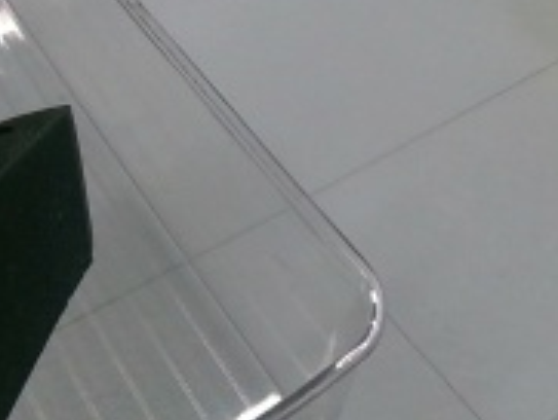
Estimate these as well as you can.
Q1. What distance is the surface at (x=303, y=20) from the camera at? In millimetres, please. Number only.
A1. 257

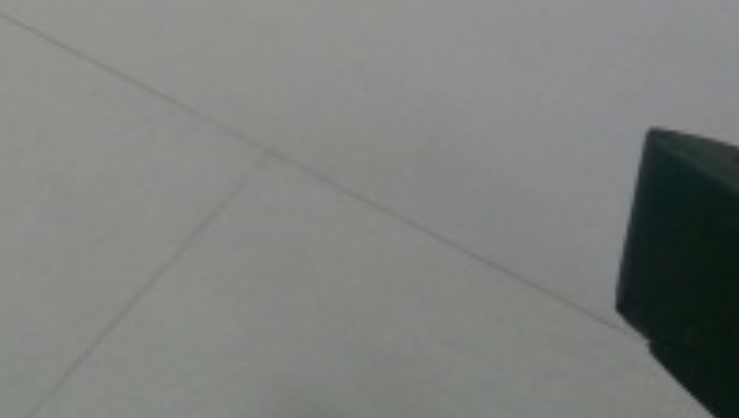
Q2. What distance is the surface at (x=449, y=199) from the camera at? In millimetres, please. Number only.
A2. 183

